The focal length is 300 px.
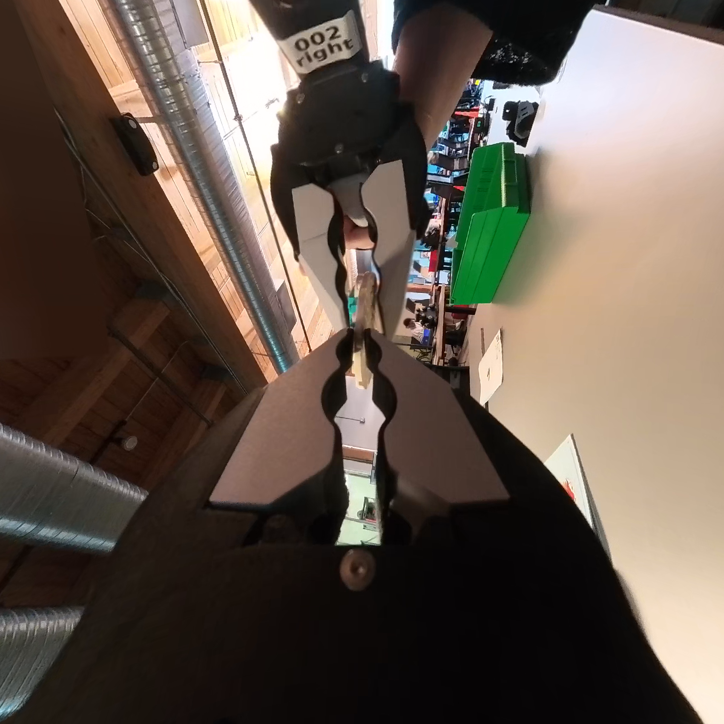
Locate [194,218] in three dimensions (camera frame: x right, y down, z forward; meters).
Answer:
(-1.817, -1.548, 3.285)

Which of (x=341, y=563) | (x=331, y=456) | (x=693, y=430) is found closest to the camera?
(x=341, y=563)

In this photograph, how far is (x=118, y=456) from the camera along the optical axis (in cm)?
276.8

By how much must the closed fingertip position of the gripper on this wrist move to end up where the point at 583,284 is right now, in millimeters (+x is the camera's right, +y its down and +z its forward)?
(253, -73, 194)

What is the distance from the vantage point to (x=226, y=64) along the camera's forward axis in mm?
3123

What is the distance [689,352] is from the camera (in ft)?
0.663

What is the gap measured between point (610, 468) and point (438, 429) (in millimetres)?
278

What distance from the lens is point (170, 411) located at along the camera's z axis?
10.811 ft

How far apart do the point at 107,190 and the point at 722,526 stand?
3022mm

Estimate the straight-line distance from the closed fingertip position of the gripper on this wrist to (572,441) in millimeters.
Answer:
303

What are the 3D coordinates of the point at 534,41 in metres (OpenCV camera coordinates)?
(0.121, -0.226, 0.214)

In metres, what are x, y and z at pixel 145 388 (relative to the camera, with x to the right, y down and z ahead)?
(-2.099, 0.254, 2.948)

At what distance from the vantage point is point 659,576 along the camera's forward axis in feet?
0.669

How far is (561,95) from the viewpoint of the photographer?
0.483 metres

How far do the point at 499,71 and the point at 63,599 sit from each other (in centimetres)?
395.6

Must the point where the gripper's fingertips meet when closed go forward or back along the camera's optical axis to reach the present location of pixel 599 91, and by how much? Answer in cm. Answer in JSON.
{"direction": "forward", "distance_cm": 21.3}

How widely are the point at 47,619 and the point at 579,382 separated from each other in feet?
9.385

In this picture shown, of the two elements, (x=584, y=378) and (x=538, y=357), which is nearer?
(x=584, y=378)

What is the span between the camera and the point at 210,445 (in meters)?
0.076

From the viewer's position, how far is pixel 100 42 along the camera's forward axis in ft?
7.189

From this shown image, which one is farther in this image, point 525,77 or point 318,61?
point 525,77

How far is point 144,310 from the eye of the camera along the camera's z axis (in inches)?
102.75

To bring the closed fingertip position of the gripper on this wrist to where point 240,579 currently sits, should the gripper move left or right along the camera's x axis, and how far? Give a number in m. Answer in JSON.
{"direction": "left", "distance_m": 0.020}

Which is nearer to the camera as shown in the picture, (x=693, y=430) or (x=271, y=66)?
(x=693, y=430)

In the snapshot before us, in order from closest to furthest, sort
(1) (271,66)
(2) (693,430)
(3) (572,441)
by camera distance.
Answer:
(2) (693,430) < (3) (572,441) < (1) (271,66)

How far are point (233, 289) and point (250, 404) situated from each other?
180.05 inches

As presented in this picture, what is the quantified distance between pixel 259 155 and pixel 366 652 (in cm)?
497.0
